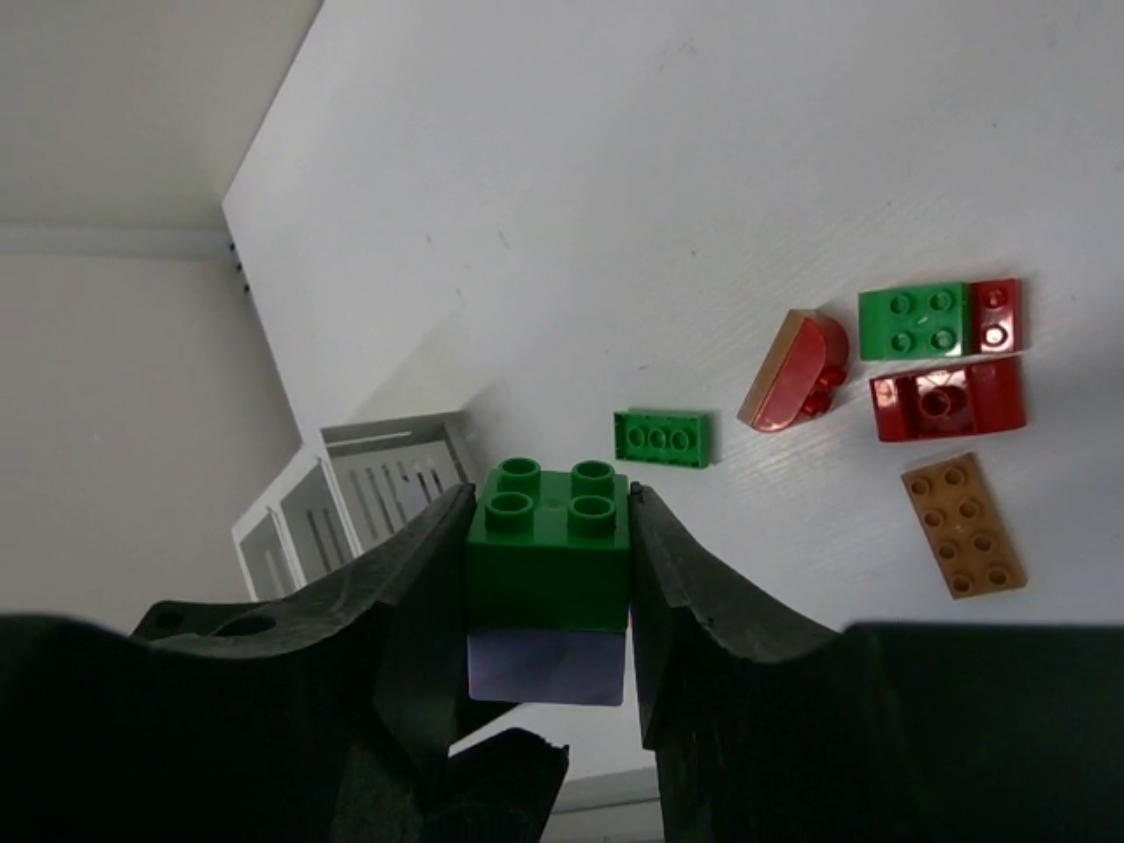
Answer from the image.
> Which side edge of the image is the red curved brick at <796, 371> close to, right or left?
right
> If the photo were a map with north at the top, would the pale purple plastic brick at <547, 668> be north of the thin green brick at <664, 438>?
no
> In 'the pale purple plastic brick at <547, 668> is ___ the camera than the dark red brick at <947, 403>', which phrase, farther from or closer to, would make the sentence right?
closer to
> If a printed copy of the photo were rotated by 180 degrees twice, where would the red curved brick at <796, 371> be, left or right?
right
> If the pale purple plastic brick at <547, 668> and the flat orange-brown brick at <963, 524> were packed in a box in reverse order from how the photo shows them, which side would the pale purple plastic brick at <547, 668> be on, left or right?
right
> After exchanging the positions of the red curved brick at <796, 371> and the pale purple plastic brick at <547, 668>, would the camera see the pale purple plastic brick at <547, 668> as the more distant of the two?
yes
